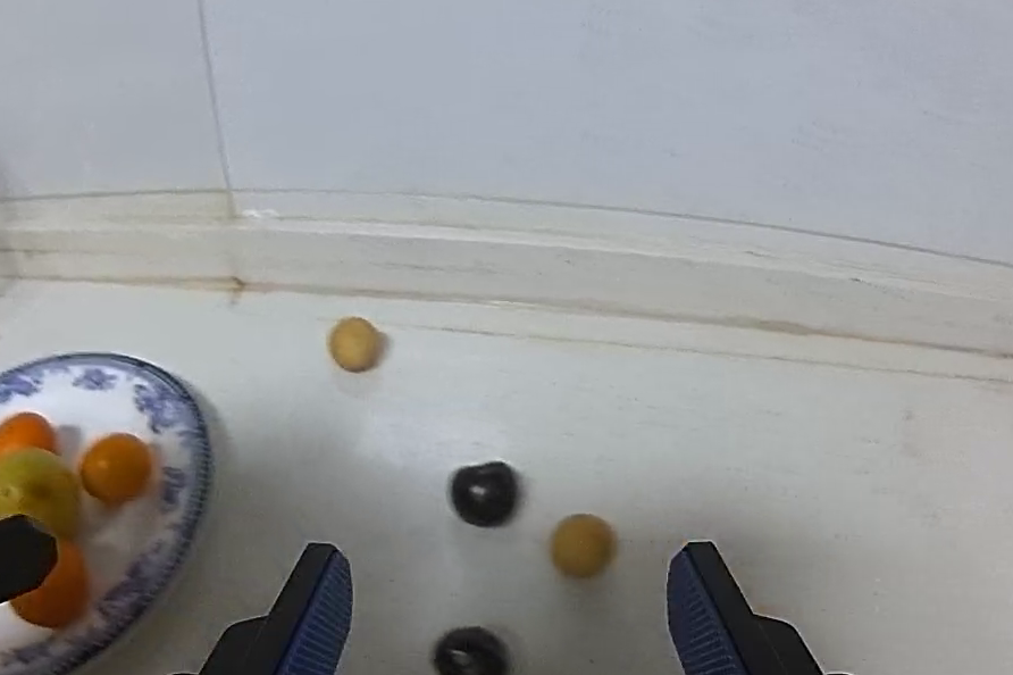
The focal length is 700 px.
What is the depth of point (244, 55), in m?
0.345
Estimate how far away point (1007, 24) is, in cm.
27.8
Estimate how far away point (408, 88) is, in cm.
35.4
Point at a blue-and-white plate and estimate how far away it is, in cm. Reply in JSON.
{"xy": [135, 548], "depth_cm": 27.1}
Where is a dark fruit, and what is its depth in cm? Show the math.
Pixel: (483, 491)
Endpoints: (451, 501), (518, 490)
Size in pixels = √((518 - 451)² + (501 - 490)²) = 68 px
Physical size ≈ 2.9 cm
Distance from the camera = focal length × physical size / size in pixels = 700 × 2.9 / 68 = 29.9 cm
